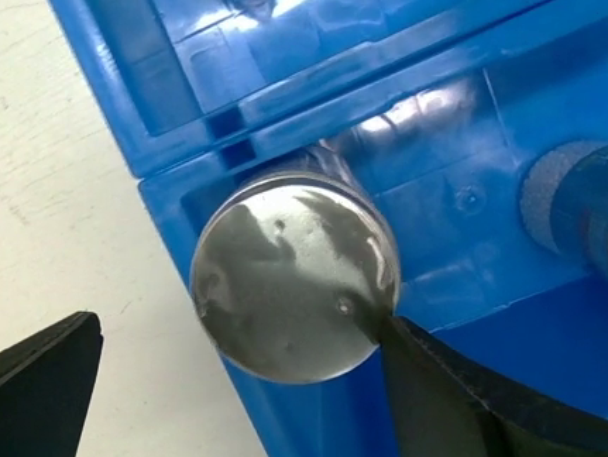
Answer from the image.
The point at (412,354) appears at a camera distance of 11.9 centimeters.
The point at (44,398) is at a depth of 10.8 centimeters.
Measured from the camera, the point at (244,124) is 18.1 centimeters away.
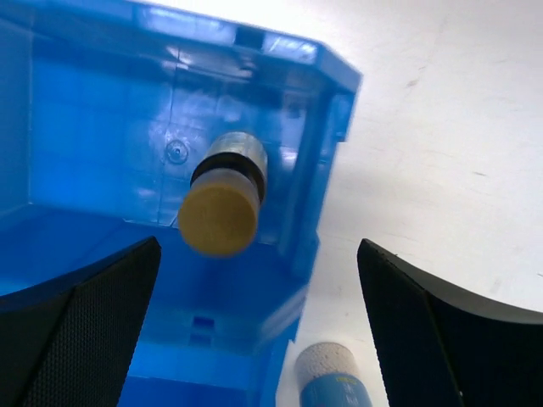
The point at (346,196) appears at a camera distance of 27.6 centimeters.
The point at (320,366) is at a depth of 28.6 centimeters.
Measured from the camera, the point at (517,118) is 26.4 centimeters away.
